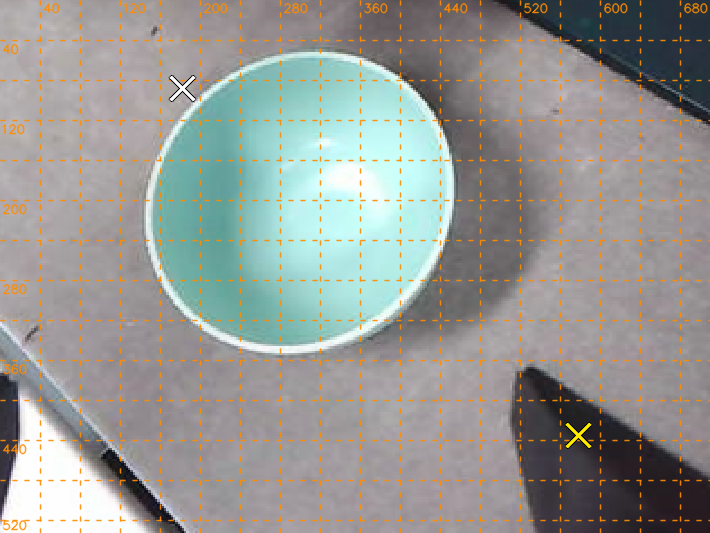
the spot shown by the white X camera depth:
0.43 meters.
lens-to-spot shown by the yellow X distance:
0.11 meters.
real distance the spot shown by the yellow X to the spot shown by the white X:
0.36 meters.
